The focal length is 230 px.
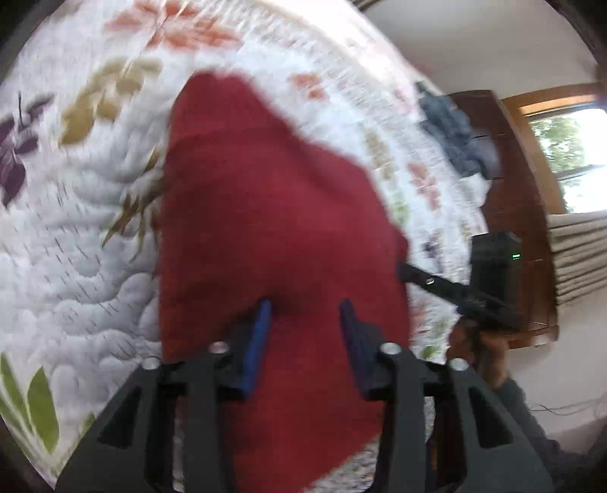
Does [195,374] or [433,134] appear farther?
[433,134]

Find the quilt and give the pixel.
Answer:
(76, 235)

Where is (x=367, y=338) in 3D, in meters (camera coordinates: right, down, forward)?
(0.024, 0.034, 0.083)

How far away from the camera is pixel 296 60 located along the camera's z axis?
248mm

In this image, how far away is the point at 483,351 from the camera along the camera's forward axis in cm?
20.1

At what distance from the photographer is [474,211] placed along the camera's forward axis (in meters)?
0.86

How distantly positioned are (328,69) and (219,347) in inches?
16.77

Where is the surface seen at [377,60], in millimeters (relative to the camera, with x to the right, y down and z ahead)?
(249, -661, 581)

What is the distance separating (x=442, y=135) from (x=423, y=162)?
422 mm

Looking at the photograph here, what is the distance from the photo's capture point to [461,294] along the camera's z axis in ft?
0.66

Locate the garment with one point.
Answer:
(265, 212)

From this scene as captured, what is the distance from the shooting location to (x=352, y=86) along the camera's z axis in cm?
37.6

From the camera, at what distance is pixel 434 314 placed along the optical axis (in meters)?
0.38

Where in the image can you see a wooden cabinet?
[508, 182]

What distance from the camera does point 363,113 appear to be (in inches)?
14.34

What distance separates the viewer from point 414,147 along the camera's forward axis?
508 mm

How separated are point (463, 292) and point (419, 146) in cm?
49.6

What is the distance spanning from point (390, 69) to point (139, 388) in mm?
1014

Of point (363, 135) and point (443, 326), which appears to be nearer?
point (363, 135)

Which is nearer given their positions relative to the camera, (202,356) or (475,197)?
(202,356)
